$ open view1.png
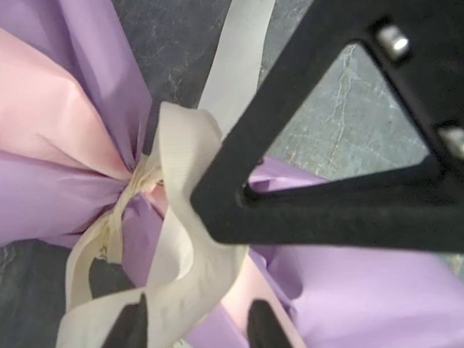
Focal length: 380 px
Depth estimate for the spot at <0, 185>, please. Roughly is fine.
13 centimetres
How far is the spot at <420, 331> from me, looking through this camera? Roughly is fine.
17 centimetres
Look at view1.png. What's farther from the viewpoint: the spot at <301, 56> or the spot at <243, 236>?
The spot at <243, 236>
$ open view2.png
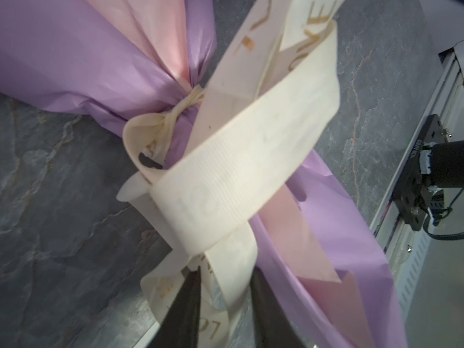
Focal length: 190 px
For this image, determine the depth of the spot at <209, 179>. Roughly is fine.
6 centimetres
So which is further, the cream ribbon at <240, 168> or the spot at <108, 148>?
The spot at <108, 148>
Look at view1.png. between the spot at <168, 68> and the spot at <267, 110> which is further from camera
The spot at <168, 68>
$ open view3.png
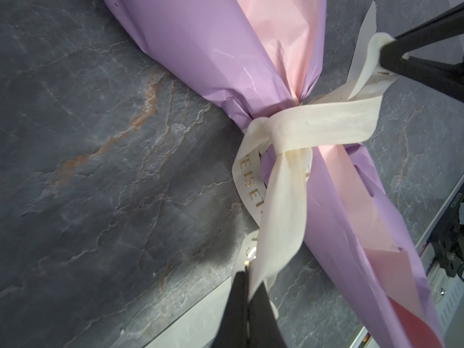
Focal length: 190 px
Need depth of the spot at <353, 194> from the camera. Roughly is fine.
11 centimetres
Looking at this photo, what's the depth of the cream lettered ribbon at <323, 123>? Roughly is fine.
11 centimetres
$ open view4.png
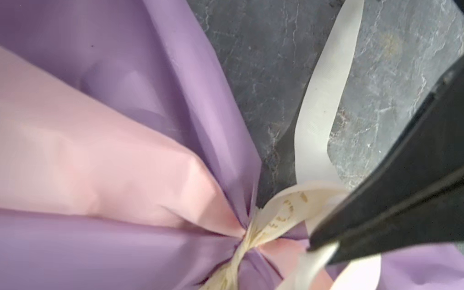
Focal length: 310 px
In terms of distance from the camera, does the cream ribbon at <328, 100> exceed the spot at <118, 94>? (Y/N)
Y
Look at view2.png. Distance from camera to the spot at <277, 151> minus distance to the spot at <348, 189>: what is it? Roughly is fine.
-16 centimetres
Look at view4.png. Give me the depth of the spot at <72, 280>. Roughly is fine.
12 centimetres
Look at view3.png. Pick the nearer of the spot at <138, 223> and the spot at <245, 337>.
The spot at <245, 337>
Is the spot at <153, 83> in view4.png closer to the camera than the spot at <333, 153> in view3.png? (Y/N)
N
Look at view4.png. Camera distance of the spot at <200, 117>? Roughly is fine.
13 centimetres
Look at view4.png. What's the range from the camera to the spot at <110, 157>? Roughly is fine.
12 centimetres
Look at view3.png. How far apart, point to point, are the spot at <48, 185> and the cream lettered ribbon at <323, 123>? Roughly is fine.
16 centimetres
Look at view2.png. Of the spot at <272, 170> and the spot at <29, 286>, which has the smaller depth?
The spot at <272, 170>
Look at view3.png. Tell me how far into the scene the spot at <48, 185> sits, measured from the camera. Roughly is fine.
12 centimetres
